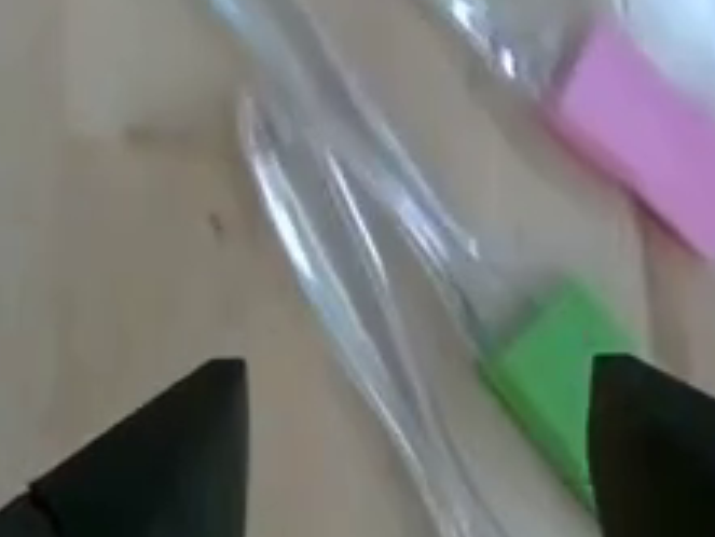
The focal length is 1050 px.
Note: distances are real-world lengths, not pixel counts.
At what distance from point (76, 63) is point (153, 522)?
0.137 meters

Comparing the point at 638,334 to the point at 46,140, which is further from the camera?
the point at 638,334

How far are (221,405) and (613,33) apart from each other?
18.5 cm

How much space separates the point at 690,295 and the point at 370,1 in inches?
4.06

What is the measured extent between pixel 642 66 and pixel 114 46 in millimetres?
127

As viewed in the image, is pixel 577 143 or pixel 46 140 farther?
pixel 577 143

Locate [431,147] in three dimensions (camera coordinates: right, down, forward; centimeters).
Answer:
(1.6, -2.6, 22.5)

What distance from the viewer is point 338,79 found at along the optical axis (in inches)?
8.56

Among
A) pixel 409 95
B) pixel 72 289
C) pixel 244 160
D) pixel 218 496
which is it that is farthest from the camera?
pixel 409 95

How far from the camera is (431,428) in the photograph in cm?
21.1

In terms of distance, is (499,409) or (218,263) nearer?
(218,263)

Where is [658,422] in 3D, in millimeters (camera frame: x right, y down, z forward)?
(25, 13, 90)

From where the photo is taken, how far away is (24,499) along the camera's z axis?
74mm

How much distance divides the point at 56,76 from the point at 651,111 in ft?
0.453

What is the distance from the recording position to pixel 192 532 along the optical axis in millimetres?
80

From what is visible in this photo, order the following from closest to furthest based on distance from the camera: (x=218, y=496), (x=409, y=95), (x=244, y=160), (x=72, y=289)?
1. (x=218, y=496)
2. (x=72, y=289)
3. (x=244, y=160)
4. (x=409, y=95)

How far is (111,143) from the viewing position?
19.1cm

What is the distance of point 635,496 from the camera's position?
95 mm

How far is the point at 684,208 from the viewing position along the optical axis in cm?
25.0

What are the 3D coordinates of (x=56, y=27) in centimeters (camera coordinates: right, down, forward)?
(-5.5, -4.4, 19.1)

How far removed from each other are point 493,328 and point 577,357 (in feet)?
0.062

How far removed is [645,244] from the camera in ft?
0.814

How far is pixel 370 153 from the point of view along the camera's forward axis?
0.712 ft
